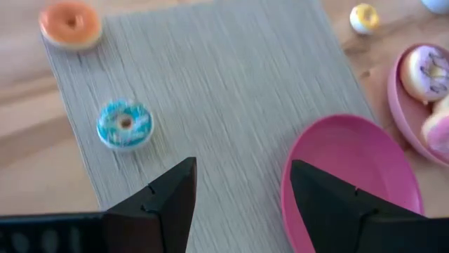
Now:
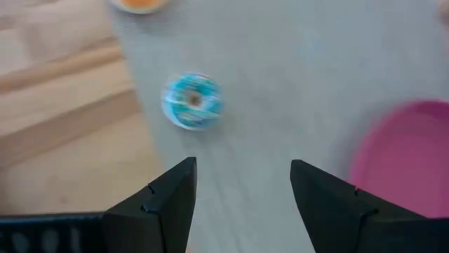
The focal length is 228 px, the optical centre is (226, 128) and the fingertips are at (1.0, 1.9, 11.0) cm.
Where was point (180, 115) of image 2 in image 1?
[111, 137]
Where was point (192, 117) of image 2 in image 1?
[123, 137]
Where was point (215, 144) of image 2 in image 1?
[147, 162]
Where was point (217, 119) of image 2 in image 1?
[147, 138]
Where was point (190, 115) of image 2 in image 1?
[121, 136]
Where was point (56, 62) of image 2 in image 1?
out of view
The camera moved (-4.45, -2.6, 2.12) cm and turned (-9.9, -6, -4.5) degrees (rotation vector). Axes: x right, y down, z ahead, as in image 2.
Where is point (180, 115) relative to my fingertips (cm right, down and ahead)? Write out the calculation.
In image 1: (111, 137)
Lens distortion: small
Without the rotation = (111, 137) rotated by (9.9, 6, 4.5) degrees = (140, 90)
Shift in x = 140 - 180 = -40 px
Pixels from centre = 140 - 226 = -86 px
Depth = (focal length * move right - pixels from centre * move ahead) / shift = (228 * (-4.45) - (-86) * 2.12) / (-40) = (-1014.6 - (-182.32)) / (-40) = -832.28 / (-40) = 20.8 cm
Right of the camera = (x - centre x) * depth / focal length = (180 - 226) * 20.8 / 228 = -4.2 cm
Down from the camera = (y - centre y) * depth / focal length = (115 - 128) * 20.8 / 228 = -1.2 cm
Offset = (right, down, depth) - fingertips = (-4.2, -1.2, 20.8) - (1.0, 1.9, 11.0) = (-5.2, -3.1, 9.8) cm
Between the fingers? no
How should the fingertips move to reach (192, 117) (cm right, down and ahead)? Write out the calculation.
In image 1: (123, 137)
Lens distortion: small
Without the rotation = (123, 137) rotated by (9.9, 6, 4.5) degrees = (151, 91)
Shift in x = 151 - 192 = -41 px
Pixels from centre = 151 - 226 = -75 px
Depth = (focal length * move right - pixels from centre * move ahead) / shift = (228 * (-4.45) - (-75) * 2.12) / (-41) = (-1014.6 - (-159)) / (-41) = -855.6 / (-41) = 20.9 cm
Right of the camera = (x - centre x) * depth / focal length = (192 - 226) * 20.9 / 228 = -3.1 cm
Down from the camera = (y - centre y) * depth / focal length = (117 - 128) * 20.9 / 228 = -1.0 cm
Offset = (right, down, depth) - fingertips = (-3.1, -1.0, 20.9) - (1.0, 1.9, 11.0) = (-4.1, -2.9, 9.9) cm
Between the fingers? no
